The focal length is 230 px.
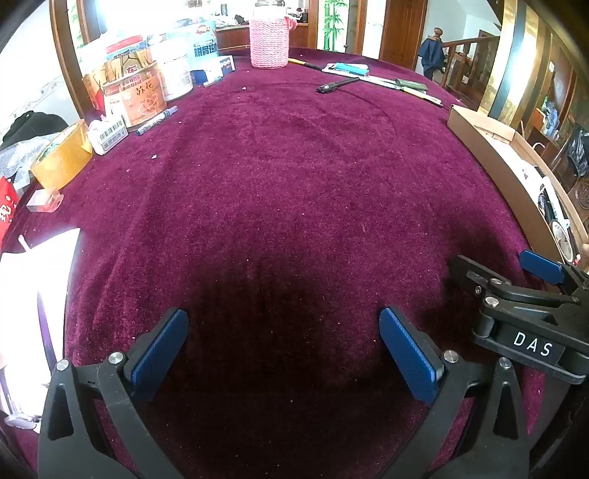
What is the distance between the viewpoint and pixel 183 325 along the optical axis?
0.102m

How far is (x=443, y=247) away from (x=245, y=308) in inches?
5.47

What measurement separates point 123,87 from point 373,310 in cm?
33.8

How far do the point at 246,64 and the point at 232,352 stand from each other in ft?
1.706

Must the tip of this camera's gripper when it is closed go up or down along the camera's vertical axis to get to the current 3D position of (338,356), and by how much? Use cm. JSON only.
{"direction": "down", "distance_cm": 2.1}

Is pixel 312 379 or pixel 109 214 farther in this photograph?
pixel 109 214

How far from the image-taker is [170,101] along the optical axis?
10.97 inches

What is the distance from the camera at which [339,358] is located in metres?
0.099

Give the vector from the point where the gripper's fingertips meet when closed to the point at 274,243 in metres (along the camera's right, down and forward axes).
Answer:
(-0.005, -0.034, 0.005)

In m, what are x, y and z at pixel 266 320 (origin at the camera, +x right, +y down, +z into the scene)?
(-0.008, 0.039, 0.110)

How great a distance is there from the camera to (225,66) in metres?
0.316

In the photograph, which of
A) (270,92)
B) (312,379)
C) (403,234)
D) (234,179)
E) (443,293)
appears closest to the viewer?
(312,379)

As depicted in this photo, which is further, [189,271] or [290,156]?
[290,156]

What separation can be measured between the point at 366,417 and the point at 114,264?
0.576 feet

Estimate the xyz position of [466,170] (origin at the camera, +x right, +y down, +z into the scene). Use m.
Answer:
(0.212, -0.083, 0.188)

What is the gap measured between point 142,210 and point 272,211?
0.101m

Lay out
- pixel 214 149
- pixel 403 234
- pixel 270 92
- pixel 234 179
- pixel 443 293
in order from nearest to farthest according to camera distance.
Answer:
pixel 443 293 → pixel 403 234 → pixel 234 179 → pixel 214 149 → pixel 270 92

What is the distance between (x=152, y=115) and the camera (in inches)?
9.14

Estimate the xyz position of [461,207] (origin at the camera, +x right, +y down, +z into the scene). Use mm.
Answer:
(160, -31, 155)

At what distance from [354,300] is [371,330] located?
19 millimetres

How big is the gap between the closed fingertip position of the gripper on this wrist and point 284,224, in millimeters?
47

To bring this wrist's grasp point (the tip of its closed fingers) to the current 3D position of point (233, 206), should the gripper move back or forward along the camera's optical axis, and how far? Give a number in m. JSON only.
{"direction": "forward", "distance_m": 0.021}

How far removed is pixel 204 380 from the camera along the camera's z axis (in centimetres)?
9.2

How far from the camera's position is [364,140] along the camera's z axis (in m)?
0.201

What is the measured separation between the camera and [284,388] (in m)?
0.091

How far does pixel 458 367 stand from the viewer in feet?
0.170

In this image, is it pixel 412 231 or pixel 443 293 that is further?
pixel 412 231
